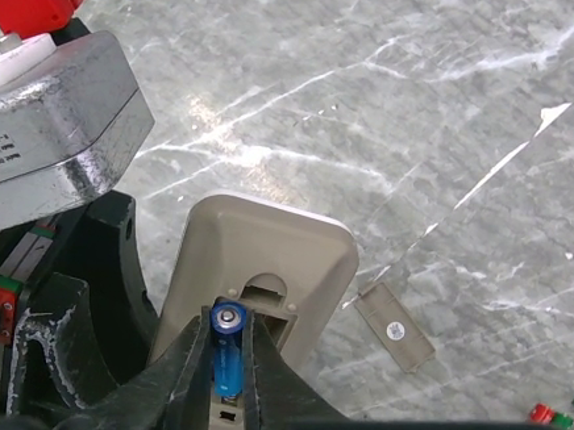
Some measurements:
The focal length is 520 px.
in the photo, does the remote control have to go down or up to get to the beige battery cover at x=394, y=329? Answer: Down.
For a robot that picked up the remote control, which way would it carry it to reach the beige battery cover at x=394, y=329, left or right in the frame? Answer: Right.
For a robot that picked up the beige battery cover at x=394, y=329, which way would it carry it to reach the blue battery, left or right in the frame? Answer: Left.
Answer up or down. In the frame, which way is the blue battery from the remote control? Answer: Down.
The beige battery cover at x=394, y=329 stays put while the blue battery is moved to it. Is that move closer to the camera or farther from the camera? Answer: Farther.
quick depth q: does the remote control need to go farther from the cam or closer to the cam to get to the beige battery cover at x=394, y=329? Answer: Farther.
